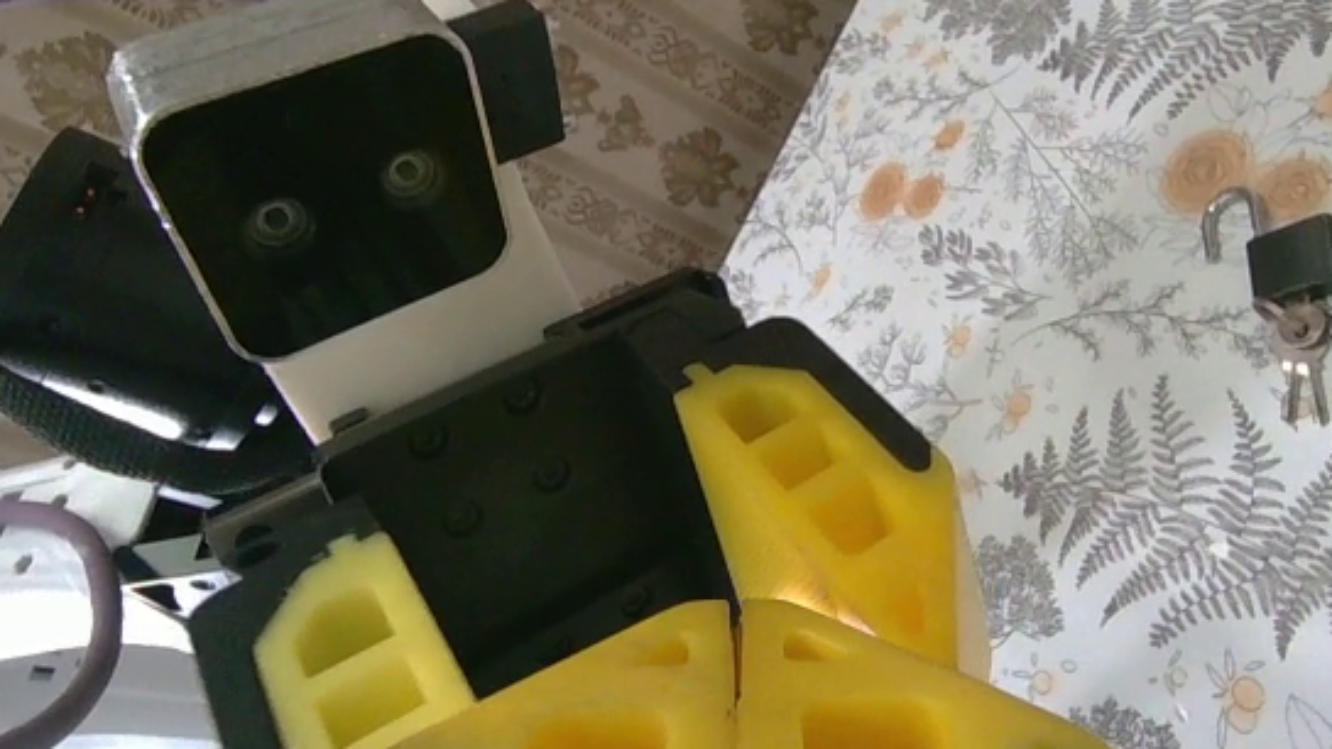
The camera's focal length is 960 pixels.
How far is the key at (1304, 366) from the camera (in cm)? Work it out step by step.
Real span ~ 4.2 cm
Opposite edges: (1292, 305), (1316, 420)
Apparent span = sqrt((1316 - 1292)**2 + (420 - 305)**2) = 117 px
Depth = focal length * real span / apparent span = 960 * 4.2 / 117 = 34.5 cm
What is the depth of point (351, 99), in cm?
12.7
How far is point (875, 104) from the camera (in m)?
0.643
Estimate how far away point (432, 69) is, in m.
0.130
